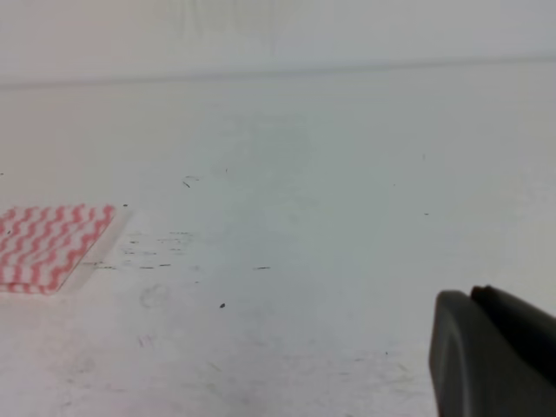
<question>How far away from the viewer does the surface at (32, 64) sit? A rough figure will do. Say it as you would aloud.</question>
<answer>twenty-nine inches</answer>
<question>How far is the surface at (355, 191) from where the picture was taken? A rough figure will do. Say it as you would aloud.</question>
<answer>eighteen inches</answer>
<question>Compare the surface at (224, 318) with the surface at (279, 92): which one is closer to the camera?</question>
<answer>the surface at (224, 318)</answer>
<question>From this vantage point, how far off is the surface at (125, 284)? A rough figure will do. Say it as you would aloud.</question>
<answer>fifteen inches</answer>
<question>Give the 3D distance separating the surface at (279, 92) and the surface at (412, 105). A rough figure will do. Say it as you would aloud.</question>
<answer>six inches</answer>
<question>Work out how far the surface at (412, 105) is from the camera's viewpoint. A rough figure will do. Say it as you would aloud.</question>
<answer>twenty-three inches</answer>
